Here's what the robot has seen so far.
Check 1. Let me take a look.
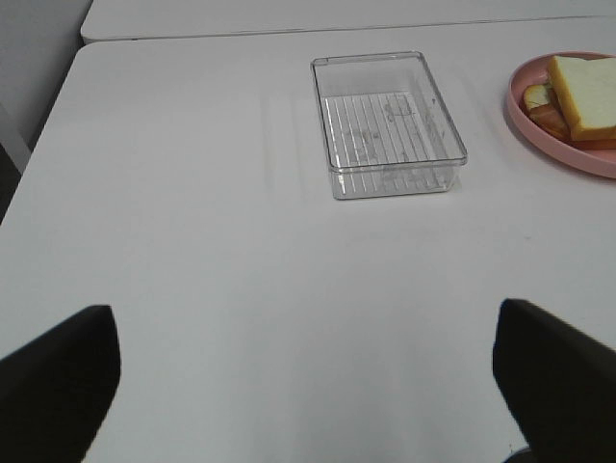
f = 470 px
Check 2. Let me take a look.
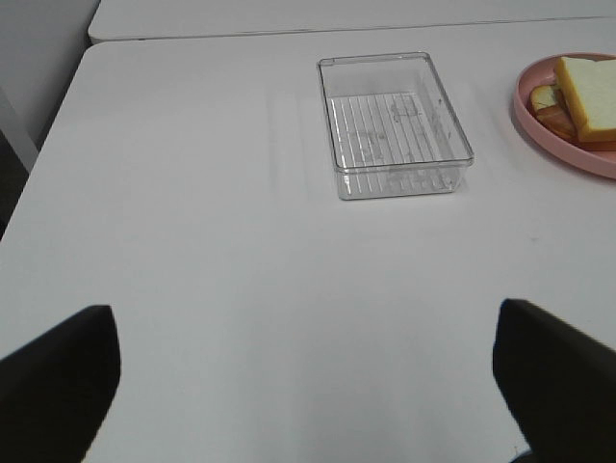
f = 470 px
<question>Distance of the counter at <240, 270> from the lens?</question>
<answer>Close to 0.426 metres.</answer>
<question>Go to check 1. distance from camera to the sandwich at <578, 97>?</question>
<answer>Looks like 0.504 metres.</answer>
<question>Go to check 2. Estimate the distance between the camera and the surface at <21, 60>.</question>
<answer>Its depth is about 0.560 metres.</answer>
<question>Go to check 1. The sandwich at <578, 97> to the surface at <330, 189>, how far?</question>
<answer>Just about 0.279 metres.</answer>
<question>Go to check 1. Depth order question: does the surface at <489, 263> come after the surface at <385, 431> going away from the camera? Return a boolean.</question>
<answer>true</answer>
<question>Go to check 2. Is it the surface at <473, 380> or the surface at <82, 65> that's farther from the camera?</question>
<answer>Probably the surface at <82, 65>.</answer>
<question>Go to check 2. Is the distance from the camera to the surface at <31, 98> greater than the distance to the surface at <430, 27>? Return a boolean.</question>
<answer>false</answer>
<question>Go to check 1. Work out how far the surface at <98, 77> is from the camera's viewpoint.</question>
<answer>0.629 metres.</answer>
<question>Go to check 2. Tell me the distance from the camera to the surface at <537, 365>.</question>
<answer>I'd say 0.103 metres.</answer>
